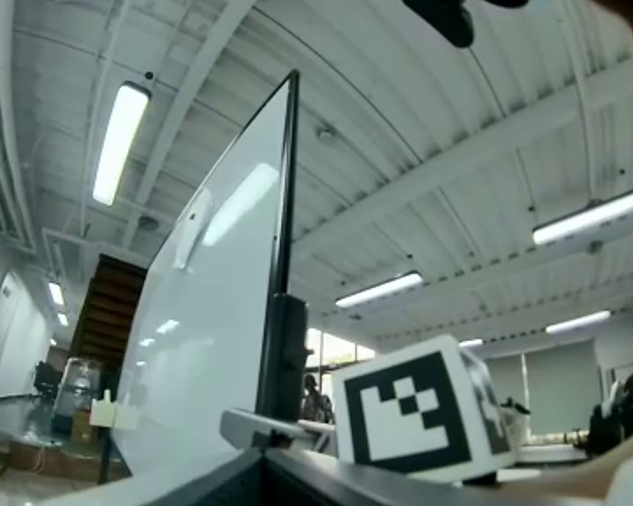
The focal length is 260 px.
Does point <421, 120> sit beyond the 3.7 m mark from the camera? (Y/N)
N
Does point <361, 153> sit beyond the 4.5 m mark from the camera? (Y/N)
N
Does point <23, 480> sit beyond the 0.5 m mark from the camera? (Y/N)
Y
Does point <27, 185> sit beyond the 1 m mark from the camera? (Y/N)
Y
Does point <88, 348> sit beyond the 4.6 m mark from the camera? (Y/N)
N
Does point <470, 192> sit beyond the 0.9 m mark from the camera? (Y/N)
Y
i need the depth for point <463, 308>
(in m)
4.08
